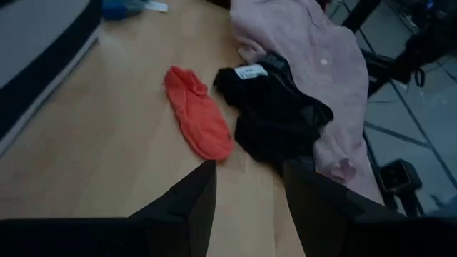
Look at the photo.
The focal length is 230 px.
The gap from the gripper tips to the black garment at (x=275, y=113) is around two hundred forty-eight millimetres.
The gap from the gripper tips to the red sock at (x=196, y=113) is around two hundred twenty-five millimetres.
